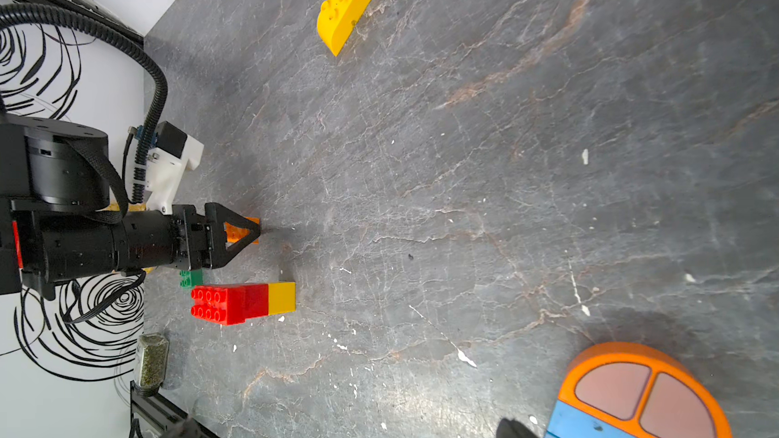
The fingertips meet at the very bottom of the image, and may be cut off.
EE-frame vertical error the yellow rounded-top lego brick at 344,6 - up by 160 mm
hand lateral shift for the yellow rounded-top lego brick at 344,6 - left by 8 mm
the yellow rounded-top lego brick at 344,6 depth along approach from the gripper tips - 296 mm
